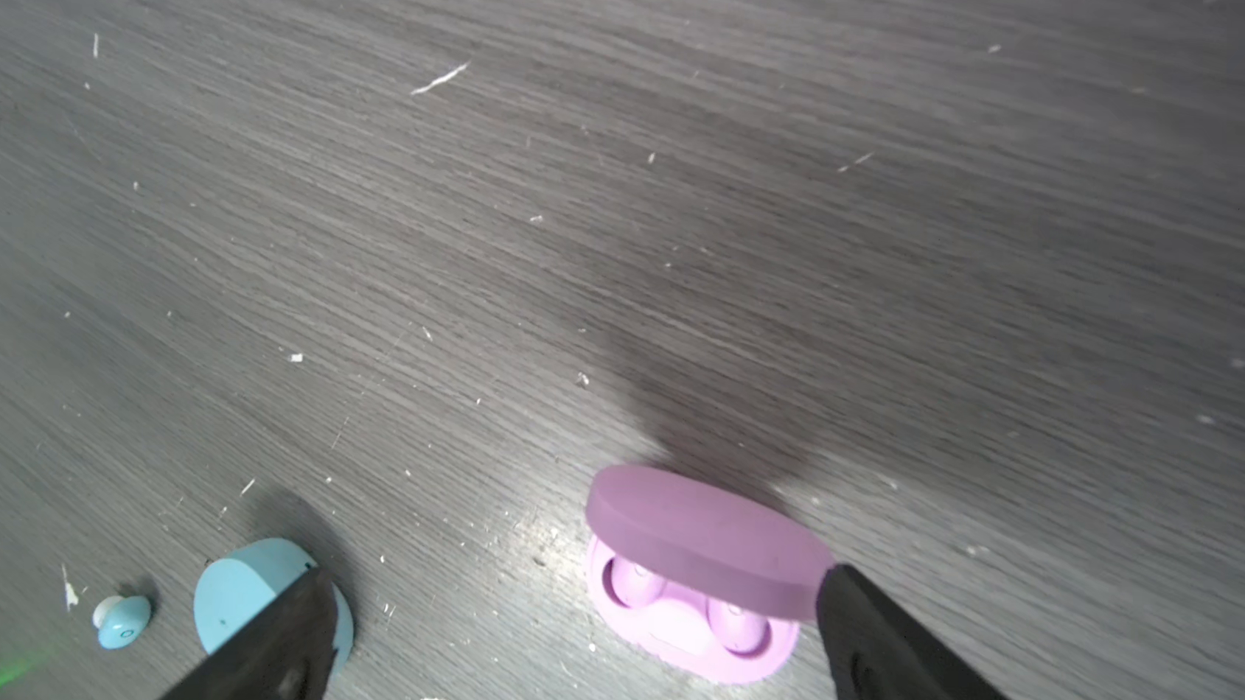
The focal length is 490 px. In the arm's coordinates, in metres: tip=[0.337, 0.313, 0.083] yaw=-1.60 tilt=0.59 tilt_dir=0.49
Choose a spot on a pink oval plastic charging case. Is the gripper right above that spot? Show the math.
Pink oval plastic charging case: at (704, 569)
Going straight down, the gripper lands at: (615, 551)
Offset right in the picture ~ 0.020 m
Offset up in the picture ~ 0.000 m
Picture right, in the arm's axes = (cos(yaw), sin(yaw)) = (cos(-1.60), sin(-1.60)) = (-0.029, -1.000)
Picture up, in the arm's axes = (-sin(yaw), cos(yaw)) = (1.000, -0.029)
Move = offset right * picture right + offset up * picture up = 0.020 * (-0.029, -1.000) + 0.000 * (1.000, -0.029) = (-0.001, -0.020) m
New position = tip + move = (0.337, 0.313) + (-0.001, -0.020) = (0.336, 0.293) m
Distance to move = sqrt((-0.001)**2 + (-0.020)**2) = 0.02002 m
Lined up (within 0.02 m)? 0.02002 >= 0.02, so no
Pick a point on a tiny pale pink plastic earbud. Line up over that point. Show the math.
Tiny pale pink plastic earbud: at (738, 627)
Going straight down, the gripper lands at: (615, 551)
Offset right in the picture ~ 0.026 m
Offset up in the picture ~ -0.023 m
Picture right, in the arm's axes = (cos(yaw), sin(yaw)) = (cos(-1.60), sin(-1.60)) = (-0.029, -1.000)
Picture up, in the arm's axes = (-sin(yaw), cos(yaw)) = (1.000, -0.029)
Move = offset right * picture right + offset up * picture up = 0.026 * (-0.029, -1.000) + (-0.023) * (1.000, -0.029) = (-0.024, -0.025) m
New position = tip + move = (0.337, 0.313) + (-0.024, -0.025) = (0.313, 0.288) m
Distance to move = sqrt((-0.024)**2 + (-0.025)**2) = 0.035 m
Lined up before the move (within 0.02 m)? 0.035 >= 0.02, so no
